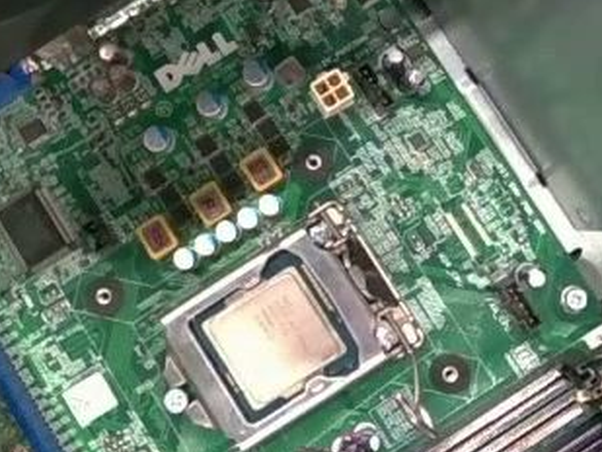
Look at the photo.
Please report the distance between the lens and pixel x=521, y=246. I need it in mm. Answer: 236 mm
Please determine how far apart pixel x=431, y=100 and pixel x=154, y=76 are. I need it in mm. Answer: 86 mm
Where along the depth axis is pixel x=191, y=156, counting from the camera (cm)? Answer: 23.6 cm
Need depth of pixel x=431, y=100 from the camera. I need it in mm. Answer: 237 mm
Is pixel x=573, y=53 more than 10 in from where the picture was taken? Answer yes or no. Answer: no
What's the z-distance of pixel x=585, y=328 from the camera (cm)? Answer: 23.5 cm
